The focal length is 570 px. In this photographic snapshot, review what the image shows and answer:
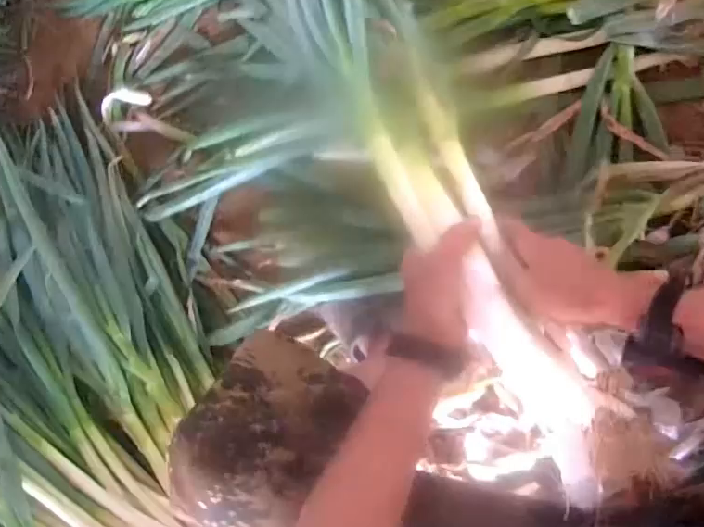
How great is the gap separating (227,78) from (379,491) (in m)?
0.73

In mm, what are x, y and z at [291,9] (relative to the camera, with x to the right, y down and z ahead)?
(-93, -337, 716)

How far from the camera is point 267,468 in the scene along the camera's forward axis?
1.348ft

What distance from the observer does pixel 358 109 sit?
627 mm

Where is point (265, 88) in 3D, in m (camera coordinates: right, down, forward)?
(-0.149, -0.278, 0.896)

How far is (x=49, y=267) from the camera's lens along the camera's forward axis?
76.1cm

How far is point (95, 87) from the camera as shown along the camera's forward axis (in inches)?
38.53

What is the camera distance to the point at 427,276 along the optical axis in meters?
0.49

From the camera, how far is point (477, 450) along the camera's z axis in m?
0.83

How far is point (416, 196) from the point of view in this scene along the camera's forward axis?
54.3 centimetres

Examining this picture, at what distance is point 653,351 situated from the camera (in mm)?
392

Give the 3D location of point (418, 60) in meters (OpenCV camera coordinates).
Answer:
(0.070, -0.225, 0.600)

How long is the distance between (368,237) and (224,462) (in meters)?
0.45

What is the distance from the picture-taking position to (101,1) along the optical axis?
3.132ft
